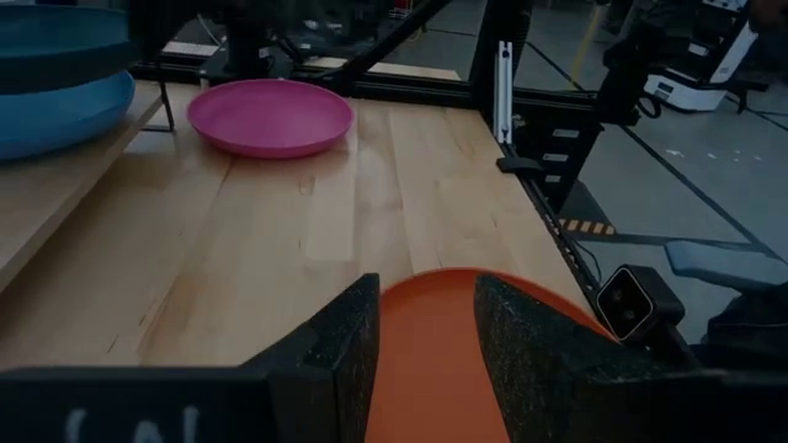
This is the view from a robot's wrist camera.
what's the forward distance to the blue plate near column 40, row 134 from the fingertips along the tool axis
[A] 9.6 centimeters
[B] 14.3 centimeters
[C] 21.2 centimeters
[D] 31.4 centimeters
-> [C]
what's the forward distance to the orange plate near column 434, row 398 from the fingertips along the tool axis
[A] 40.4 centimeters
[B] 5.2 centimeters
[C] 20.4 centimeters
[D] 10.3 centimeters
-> [D]
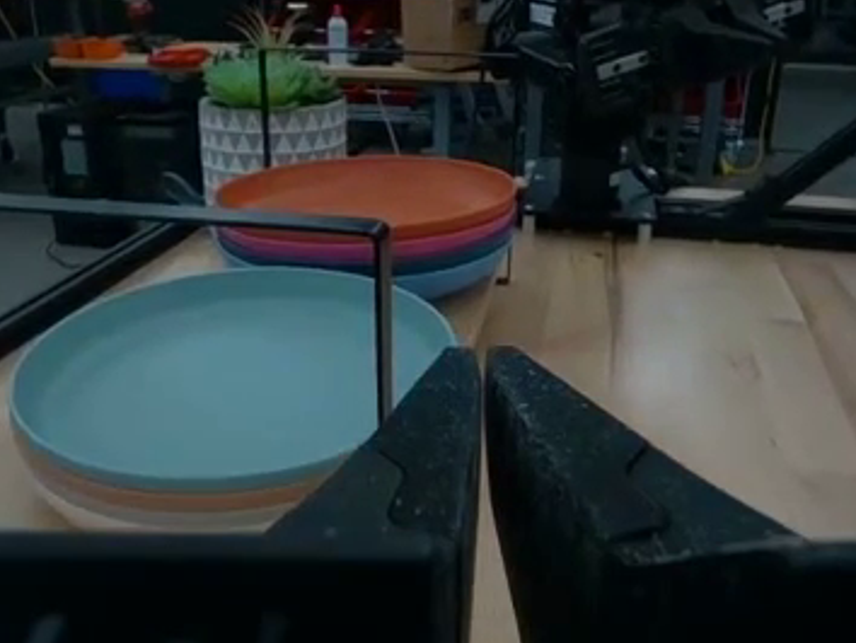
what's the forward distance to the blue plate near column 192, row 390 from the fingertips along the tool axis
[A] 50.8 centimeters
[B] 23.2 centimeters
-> [B]
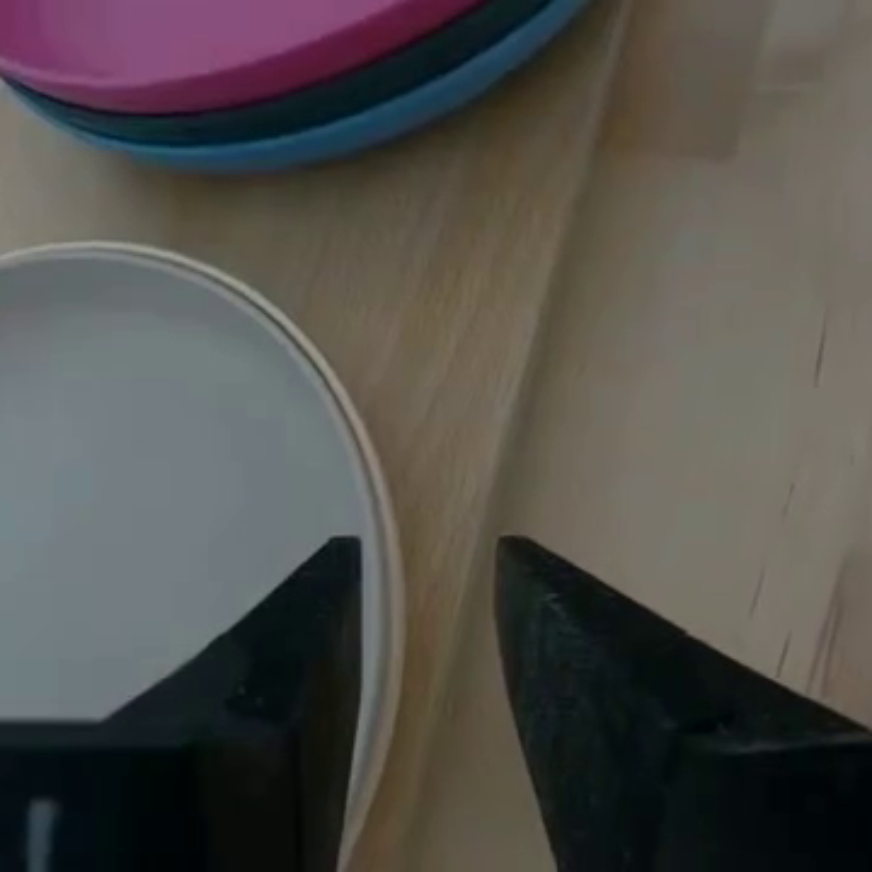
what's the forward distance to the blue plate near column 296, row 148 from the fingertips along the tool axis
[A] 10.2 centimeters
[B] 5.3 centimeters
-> [A]
